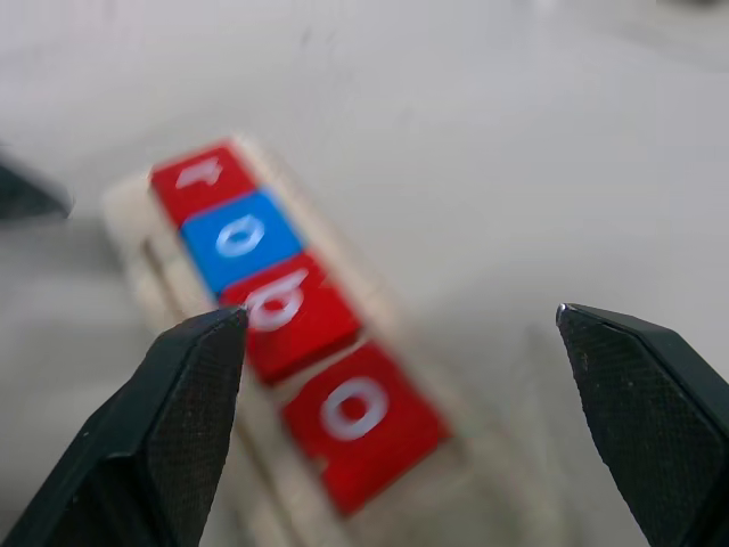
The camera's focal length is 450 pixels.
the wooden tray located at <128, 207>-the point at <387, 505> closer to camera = the point at <387, 505>
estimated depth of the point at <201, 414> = 73 mm
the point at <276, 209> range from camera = 150 mm
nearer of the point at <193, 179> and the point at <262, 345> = the point at <262, 345>
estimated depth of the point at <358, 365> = 115 mm
